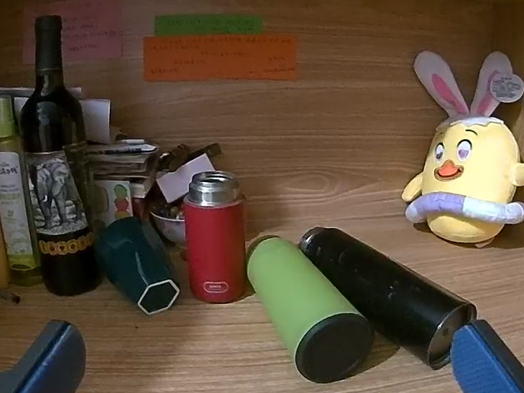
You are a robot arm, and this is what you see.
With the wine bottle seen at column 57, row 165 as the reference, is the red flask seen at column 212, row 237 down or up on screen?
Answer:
down
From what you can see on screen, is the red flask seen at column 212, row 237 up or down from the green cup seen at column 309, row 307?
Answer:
up
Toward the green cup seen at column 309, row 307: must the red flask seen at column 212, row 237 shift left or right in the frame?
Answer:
right
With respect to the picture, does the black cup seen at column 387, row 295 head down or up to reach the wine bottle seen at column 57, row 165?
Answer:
up
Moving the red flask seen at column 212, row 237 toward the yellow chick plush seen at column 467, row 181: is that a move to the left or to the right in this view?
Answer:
right
